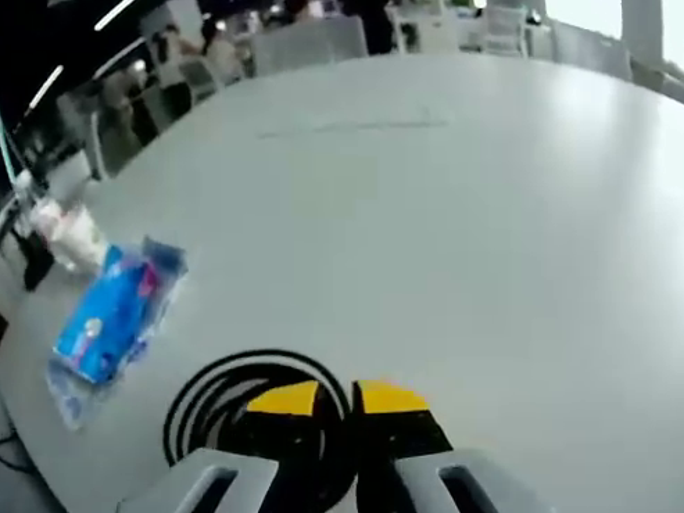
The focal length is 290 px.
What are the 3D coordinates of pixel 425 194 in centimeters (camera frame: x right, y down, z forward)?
(7.9, -5.8, 26.8)

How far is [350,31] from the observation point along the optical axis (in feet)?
2.706

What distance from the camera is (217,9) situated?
2.311 meters

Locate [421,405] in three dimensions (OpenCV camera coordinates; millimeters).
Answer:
(26, 48, 84)

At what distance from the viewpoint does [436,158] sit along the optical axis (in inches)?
12.04

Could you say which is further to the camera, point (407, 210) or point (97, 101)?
point (97, 101)

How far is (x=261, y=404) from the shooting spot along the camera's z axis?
8.2 centimetres

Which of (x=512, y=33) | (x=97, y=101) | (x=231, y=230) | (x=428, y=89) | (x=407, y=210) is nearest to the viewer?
(x=407, y=210)

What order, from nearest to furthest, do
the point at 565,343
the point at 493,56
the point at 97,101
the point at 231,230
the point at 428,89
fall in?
1. the point at 565,343
2. the point at 231,230
3. the point at 428,89
4. the point at 493,56
5. the point at 97,101

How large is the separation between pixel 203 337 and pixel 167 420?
0.239 ft

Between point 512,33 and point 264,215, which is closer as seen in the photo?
point 264,215

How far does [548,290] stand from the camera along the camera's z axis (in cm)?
17.4

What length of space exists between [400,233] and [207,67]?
3065mm

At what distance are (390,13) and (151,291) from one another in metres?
2.941

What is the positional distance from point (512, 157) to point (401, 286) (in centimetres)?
22.1

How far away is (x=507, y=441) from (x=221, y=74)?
3250 mm

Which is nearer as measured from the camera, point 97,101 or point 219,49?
point 219,49

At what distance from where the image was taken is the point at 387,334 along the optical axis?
0.182 m

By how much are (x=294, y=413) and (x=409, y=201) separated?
22.3cm

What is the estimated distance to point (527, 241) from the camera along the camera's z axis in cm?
20.6

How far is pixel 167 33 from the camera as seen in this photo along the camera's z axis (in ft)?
6.876

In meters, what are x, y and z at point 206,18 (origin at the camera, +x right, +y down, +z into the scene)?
(-1.565, -2.820, 2.352)

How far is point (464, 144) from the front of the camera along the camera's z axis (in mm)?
319
